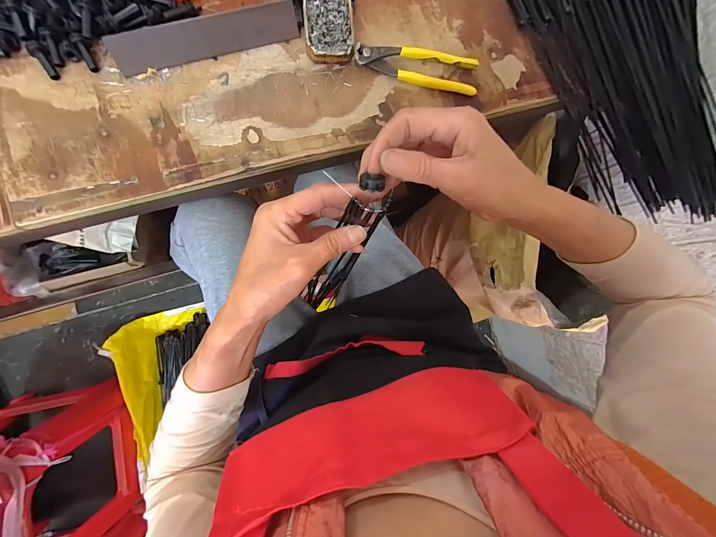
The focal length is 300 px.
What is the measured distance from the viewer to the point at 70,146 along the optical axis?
1.140 feet

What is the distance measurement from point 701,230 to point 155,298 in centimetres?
134.4

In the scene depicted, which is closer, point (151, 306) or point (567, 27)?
point (567, 27)

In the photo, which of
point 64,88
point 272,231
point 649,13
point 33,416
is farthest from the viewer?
point 33,416

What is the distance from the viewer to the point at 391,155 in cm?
21.1

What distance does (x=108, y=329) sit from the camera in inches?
38.82

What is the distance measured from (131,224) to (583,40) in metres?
0.941

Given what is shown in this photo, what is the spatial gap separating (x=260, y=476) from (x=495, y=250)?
505 mm

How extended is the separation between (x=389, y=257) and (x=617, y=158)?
1.132ft

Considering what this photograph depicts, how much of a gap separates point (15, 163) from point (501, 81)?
0.604 m

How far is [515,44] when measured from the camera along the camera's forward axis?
16.65 inches

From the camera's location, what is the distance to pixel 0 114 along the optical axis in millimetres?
341

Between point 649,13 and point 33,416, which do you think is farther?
point 33,416

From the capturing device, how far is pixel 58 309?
95.5 cm

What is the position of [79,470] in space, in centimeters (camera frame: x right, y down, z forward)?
(-92.2, 66.7, 100.2)

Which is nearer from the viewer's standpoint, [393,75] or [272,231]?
[272,231]

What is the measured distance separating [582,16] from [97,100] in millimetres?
628

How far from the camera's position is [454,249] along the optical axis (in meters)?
0.710

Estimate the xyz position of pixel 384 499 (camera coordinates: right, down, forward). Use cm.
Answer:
(1.8, 16.0, 20.9)

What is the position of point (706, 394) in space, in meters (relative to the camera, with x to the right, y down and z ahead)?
(0.243, 0.088, 0.211)

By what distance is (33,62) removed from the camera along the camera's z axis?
1.139 feet

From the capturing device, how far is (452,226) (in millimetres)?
694

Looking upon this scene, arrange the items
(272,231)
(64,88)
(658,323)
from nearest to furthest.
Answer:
1. (272,231)
2. (658,323)
3. (64,88)
